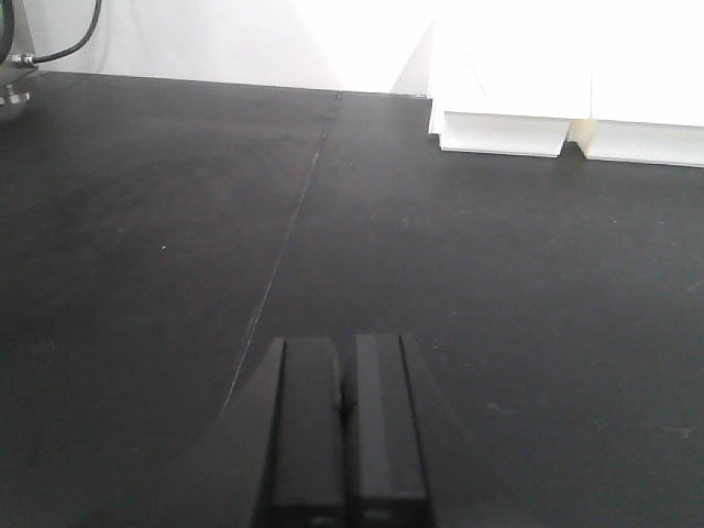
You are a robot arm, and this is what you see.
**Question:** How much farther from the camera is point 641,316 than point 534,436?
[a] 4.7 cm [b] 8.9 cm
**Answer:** b

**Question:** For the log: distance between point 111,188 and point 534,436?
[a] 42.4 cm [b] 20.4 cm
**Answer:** a

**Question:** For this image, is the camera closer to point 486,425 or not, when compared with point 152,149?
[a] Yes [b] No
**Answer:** a

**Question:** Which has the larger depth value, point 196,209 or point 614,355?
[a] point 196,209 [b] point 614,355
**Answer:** a

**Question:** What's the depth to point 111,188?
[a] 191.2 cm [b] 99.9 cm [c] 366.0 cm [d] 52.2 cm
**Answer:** d

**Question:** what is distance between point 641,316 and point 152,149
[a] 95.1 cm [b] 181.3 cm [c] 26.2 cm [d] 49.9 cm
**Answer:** d

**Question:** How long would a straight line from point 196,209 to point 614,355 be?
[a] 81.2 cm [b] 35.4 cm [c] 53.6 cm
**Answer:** b

